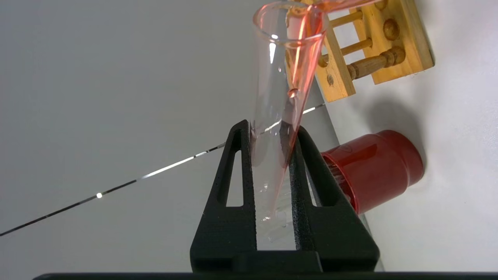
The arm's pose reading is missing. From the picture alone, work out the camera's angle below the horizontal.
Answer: 7 degrees.
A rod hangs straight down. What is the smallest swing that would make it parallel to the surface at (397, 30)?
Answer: 85 degrees.
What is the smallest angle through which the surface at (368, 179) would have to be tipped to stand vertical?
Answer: 6 degrees.
